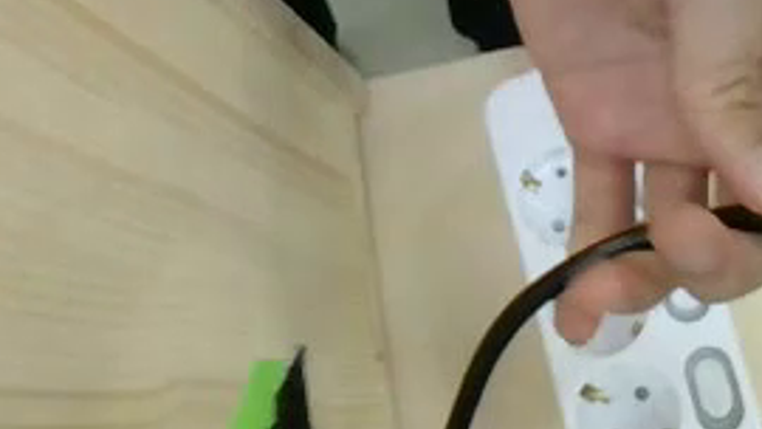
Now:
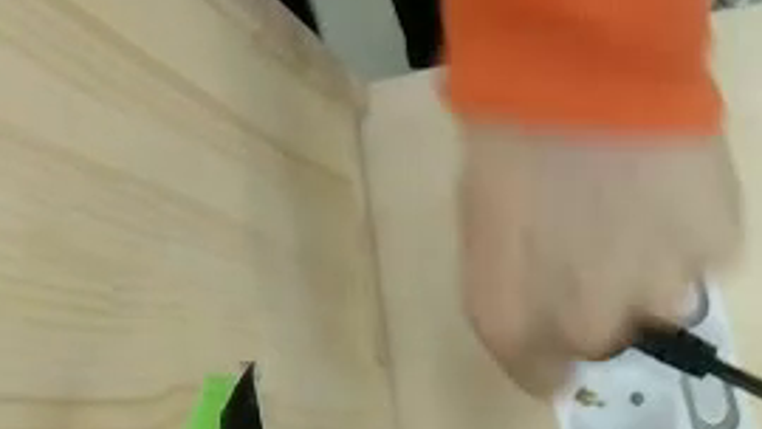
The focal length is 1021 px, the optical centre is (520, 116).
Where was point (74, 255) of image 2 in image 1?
[73, 249]
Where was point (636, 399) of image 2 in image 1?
[641, 394]
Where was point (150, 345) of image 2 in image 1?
[149, 340]
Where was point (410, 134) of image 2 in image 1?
[409, 132]
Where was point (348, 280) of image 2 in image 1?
[348, 277]
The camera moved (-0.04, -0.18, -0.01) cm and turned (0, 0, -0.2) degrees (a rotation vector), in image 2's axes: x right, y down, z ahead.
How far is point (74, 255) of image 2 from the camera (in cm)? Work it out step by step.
Same point in image 1: (73, 249)
Lens distortion: too large to triangulate
Depth ≈ 19.7 cm
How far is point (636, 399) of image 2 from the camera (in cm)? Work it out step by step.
Same point in image 1: (641, 394)
Lens distortion: too large to triangulate
Depth ≈ 35.4 cm
